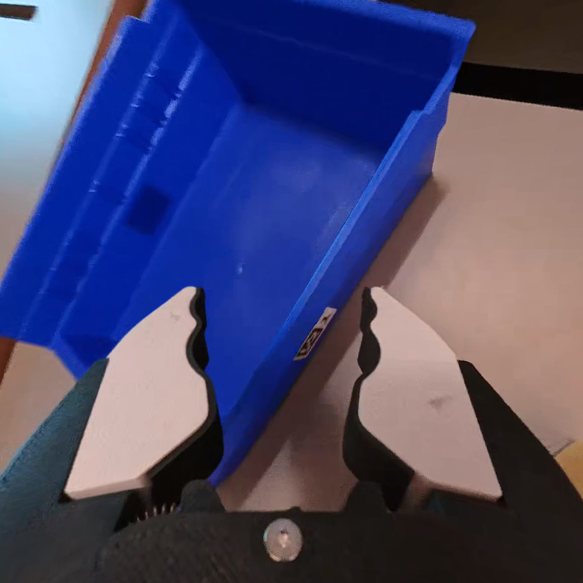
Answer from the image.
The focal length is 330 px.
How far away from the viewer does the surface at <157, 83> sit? 25.0 cm.
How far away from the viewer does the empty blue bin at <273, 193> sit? 27.5 cm.
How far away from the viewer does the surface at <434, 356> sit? 9.1 cm.
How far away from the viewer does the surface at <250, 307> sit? 26.8 cm.
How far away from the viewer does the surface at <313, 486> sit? 22.7 cm.
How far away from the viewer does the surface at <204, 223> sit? 30.1 cm.
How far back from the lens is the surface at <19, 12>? 45.4 cm.
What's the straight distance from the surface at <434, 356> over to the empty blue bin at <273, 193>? 21.6 cm.
